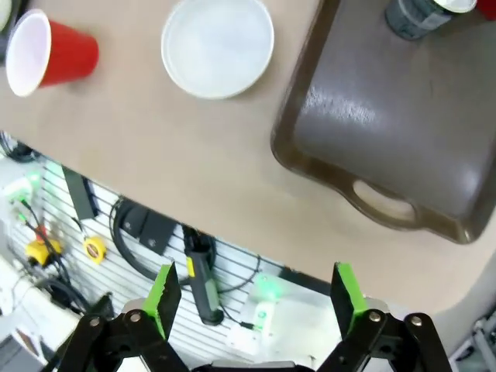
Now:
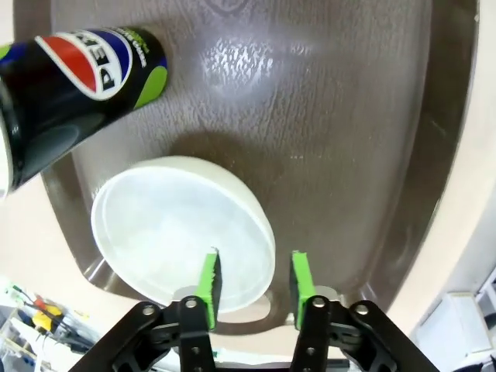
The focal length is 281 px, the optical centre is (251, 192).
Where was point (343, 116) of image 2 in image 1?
[488, 98]
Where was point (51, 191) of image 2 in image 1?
[310, 55]
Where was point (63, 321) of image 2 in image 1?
[60, 260]
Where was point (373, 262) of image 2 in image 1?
[478, 197]
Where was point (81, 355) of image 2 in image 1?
[60, 307]
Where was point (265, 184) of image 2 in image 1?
[448, 117]
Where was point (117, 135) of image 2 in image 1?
[379, 50]
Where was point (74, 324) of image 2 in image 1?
[69, 270]
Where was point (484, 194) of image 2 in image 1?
out of view
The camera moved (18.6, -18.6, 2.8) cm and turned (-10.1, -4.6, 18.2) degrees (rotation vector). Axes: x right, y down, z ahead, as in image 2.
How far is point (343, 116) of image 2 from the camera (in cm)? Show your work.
Match in image 1: (488, 98)
Lens distortion: too large to triangulate
Estimated depth ~ 15.2 cm
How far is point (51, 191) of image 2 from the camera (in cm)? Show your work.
Match in image 1: (310, 55)
Lens distortion: too large to triangulate
Estimated depth ~ 18.7 cm
